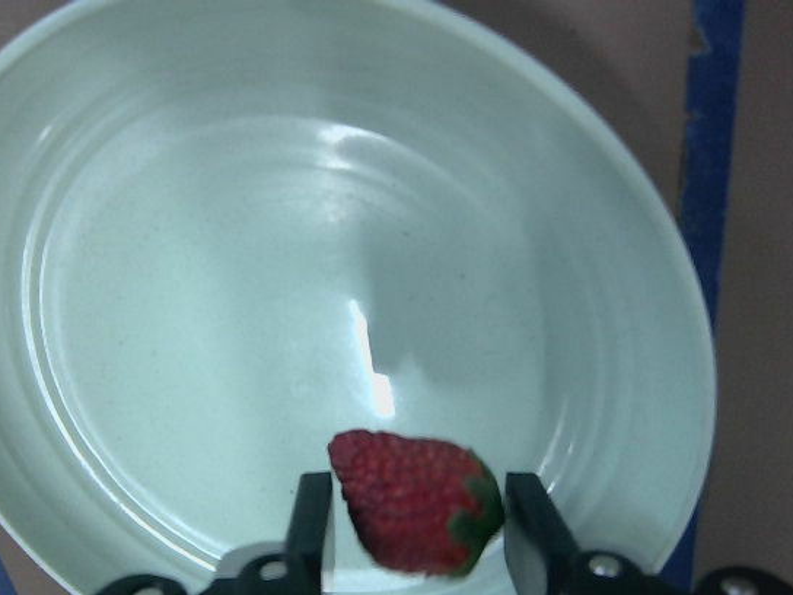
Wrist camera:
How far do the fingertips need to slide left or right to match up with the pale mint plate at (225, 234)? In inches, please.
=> It comes to 1.9in to the left.
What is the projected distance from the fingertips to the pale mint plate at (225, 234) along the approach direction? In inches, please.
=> 0.9in more.
